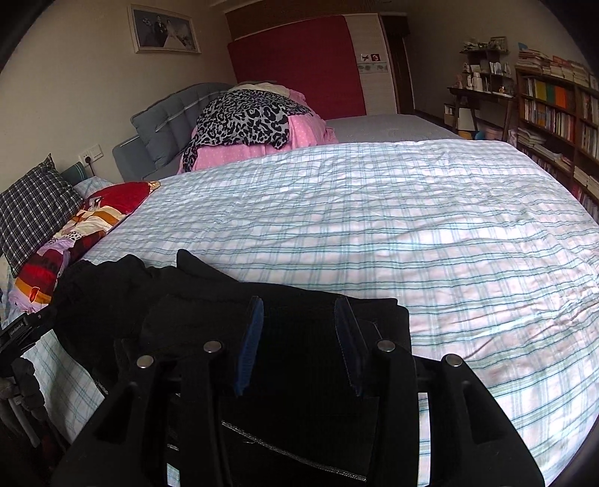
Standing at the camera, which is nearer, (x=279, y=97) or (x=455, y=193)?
(x=455, y=193)

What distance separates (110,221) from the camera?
558 mm

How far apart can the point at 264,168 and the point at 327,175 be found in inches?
7.81

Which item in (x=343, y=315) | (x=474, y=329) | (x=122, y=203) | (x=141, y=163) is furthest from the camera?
(x=141, y=163)

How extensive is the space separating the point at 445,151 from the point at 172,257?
683mm

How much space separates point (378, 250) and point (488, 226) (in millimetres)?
188

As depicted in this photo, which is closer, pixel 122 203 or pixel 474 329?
pixel 474 329

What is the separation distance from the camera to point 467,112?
6.992 feet

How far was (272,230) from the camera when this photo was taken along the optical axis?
382 mm

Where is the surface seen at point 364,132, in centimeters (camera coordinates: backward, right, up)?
(-159.9, 52.7, 88.6)

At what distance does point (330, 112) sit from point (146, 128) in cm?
264.1

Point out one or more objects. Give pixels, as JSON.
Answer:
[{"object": "pants", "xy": [232, 322]}, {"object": "bookshelf", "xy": [558, 109]}]

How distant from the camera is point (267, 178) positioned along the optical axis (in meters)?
0.577

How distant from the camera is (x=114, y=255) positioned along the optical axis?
17.00 inches

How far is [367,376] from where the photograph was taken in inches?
2.57

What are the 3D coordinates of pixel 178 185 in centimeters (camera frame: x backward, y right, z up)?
(-68.7, -39.7, 20.0)

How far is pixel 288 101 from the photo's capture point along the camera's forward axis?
3.761ft

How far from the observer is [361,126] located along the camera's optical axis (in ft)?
5.850
